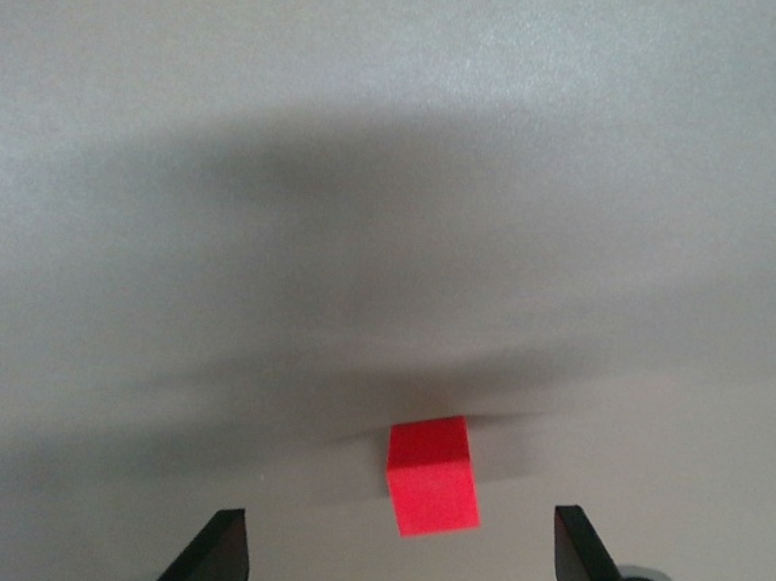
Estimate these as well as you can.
gripper lateral delta to the red cube: Right: 0.009 m.
estimated depth of the red cube: 0.214 m.
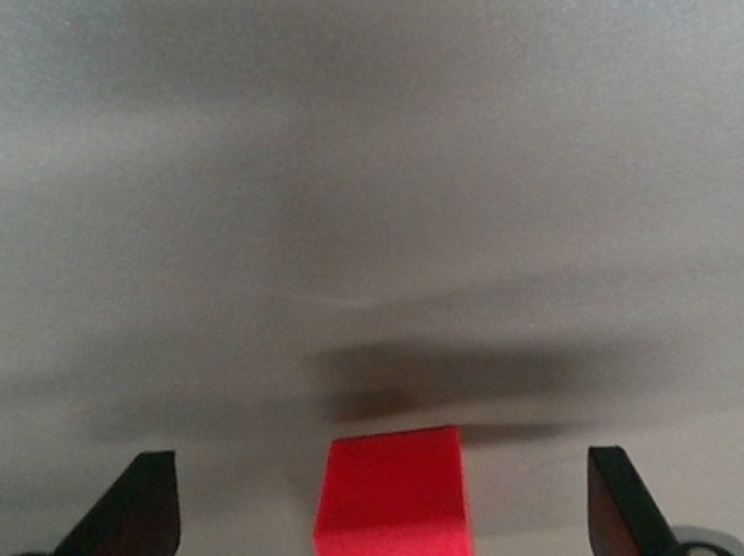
gripper lateral delta to the red cube: Right: 0.002 m.
estimated depth of the red cube: 0.156 m.
